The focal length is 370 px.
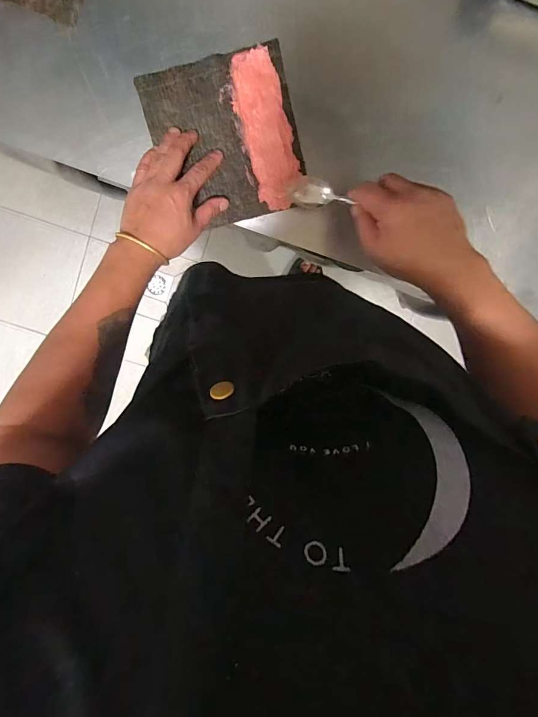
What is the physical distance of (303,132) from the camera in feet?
1.443

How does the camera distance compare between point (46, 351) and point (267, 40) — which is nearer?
point (46, 351)

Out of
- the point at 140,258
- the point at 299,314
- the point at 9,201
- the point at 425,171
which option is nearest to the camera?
the point at 140,258

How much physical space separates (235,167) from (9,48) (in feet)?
1.019

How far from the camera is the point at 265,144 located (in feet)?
1.410

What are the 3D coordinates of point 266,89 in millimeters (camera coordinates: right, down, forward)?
(-4, -330, 405)

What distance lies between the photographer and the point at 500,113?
1.475 ft

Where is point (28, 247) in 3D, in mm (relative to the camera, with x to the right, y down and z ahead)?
(-840, -388, 1172)

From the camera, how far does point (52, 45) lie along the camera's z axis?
1.236 ft

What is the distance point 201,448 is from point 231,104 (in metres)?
0.422

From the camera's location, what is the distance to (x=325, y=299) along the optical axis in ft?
2.488

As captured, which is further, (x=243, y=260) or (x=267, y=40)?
(x=243, y=260)

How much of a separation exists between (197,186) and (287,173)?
0.120 meters

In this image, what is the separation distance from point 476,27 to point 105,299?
0.544 m

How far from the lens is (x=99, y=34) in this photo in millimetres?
379

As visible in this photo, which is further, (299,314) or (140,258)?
(299,314)

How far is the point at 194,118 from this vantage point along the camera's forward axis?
16.51 inches

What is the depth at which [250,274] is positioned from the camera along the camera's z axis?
1.259m

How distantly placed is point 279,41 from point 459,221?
308mm

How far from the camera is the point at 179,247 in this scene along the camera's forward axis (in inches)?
16.48

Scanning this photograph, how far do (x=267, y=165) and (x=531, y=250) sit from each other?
0.380m

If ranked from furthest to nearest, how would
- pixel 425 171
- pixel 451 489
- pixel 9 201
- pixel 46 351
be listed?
1. pixel 9 201
2. pixel 425 171
3. pixel 46 351
4. pixel 451 489

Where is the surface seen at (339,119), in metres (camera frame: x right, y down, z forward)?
(0.088, -0.309, 0.439)
